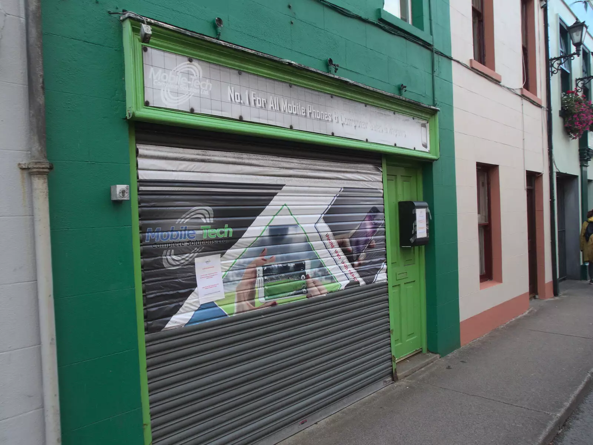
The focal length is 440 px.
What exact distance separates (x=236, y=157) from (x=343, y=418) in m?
2.78

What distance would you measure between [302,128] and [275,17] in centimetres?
102

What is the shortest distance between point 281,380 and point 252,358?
442 mm

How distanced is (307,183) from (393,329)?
224cm

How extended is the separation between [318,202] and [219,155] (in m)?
1.29

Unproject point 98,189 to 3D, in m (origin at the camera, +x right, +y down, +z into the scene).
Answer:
(-1.27, -0.21, 2.79)

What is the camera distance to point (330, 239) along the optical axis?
4598mm

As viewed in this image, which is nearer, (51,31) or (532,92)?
(51,31)

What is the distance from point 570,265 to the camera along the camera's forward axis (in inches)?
488

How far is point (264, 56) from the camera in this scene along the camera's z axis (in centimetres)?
370

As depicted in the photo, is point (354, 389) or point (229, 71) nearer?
point (229, 71)

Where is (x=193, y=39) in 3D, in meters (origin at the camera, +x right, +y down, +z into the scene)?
(-0.76, -1.36, 3.22)

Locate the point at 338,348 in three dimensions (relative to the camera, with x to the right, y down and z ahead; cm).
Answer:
(45, 133, 463)

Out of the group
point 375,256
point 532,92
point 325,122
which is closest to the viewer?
point 325,122

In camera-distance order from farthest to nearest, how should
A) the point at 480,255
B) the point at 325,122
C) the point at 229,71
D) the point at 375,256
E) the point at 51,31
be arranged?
the point at 480,255 → the point at 375,256 → the point at 325,122 → the point at 229,71 → the point at 51,31

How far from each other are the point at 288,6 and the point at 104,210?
261 cm

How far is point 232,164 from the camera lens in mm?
3660

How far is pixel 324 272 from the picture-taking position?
4508mm

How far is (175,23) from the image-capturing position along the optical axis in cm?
322

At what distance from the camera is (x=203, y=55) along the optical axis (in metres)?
3.34

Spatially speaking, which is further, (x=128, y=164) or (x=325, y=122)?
(x=325, y=122)

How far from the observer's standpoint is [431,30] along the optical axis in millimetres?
6066

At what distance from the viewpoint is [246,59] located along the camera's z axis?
3.64 m
